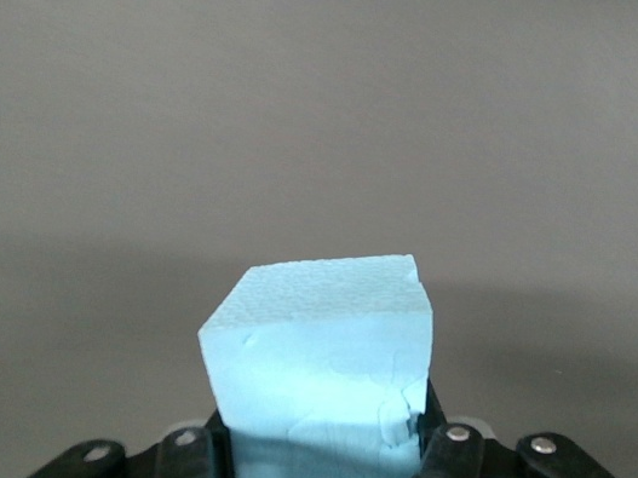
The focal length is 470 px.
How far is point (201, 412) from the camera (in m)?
0.388
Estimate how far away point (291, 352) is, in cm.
11.7
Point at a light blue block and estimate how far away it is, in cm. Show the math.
Position in the image: (317, 346)
Opposite edges: (212, 389), (425, 389)
Size in the image = 425 - 212 = 213 px
Physical size ~ 5.4 cm
Distance = focal length * physical size / size in the image = 470 * 5.4 / 213 = 11.9 cm
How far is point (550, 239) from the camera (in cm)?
36.6
